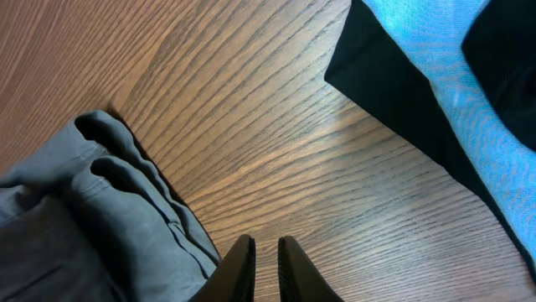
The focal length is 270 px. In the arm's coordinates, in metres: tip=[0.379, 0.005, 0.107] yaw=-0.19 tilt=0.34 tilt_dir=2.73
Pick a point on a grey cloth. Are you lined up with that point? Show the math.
Grey cloth: at (88, 168)
Spot straight below the gripper: (318, 145)
Gap right in the image ≈ -0.231 m
Gap up in the image ≈ -0.049 m
Image right, in the arm's axes = (cos(yaw), sin(yaw)) = (cos(-0.19), sin(-0.19)) = (0.982, -0.189)
Image up, in the arm's axes = (-sin(yaw), cos(yaw)) = (0.189, 0.982)
Move = gap right × image right + gap up × image up = -0.231 × (0.982, -0.189) + (-0.049) × (0.189, 0.982) = (-0.236, -0.004) m
Goal = tip + move = (0.379, 0.005) + (-0.236, -0.004) = (0.143, 0.001) m
Length of the move = √((-0.236)² + (-0.004)²) = 0.236 m
Lined up (within 0.02 m)? 0.236 ≥ 0.02, so no
